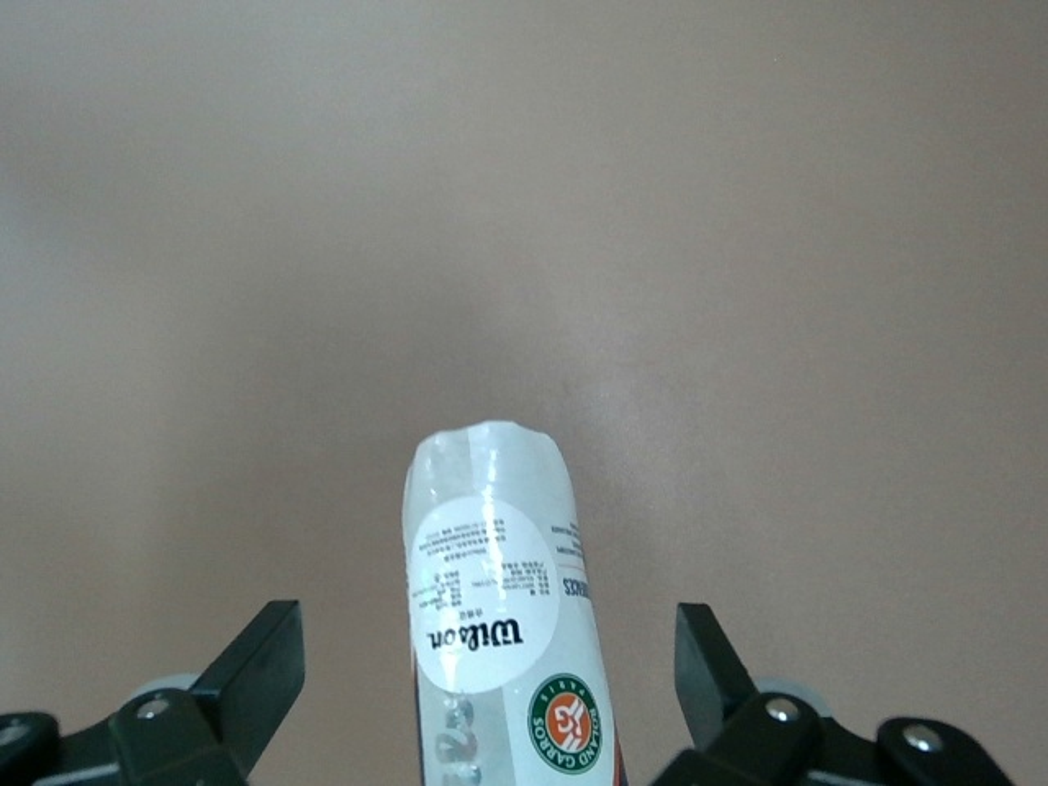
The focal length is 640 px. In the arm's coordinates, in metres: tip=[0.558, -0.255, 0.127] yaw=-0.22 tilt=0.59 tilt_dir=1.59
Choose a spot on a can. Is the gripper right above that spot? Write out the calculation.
Can: at (500, 614)
Where the gripper would land: (523, 658)
Gap right in the image ≈ -0.007 m
Gap up in the image ≈ 0.014 m
Image right, in the arm's axes = (cos(yaw), sin(yaw)) = (cos(-0.22), sin(-0.22)) = (0.976, -0.218)
Image up, in the arm's axes = (-sin(yaw), cos(yaw)) = (0.218, 0.976)
Move = gap right × image right + gap up × image up = -0.007 × (0.976, -0.218) + 0.014 × (0.218, 0.976) = (-0.004, 0.015) m
Target = tip + move = (0.558, -0.255) + (-0.004, 0.015) = (0.554, -0.240) m
Length of the move = √((-0.004)² + 0.015²) = 0.016 m
Lined up (within 0.02 m)? 0.016 < 0.02, so yes
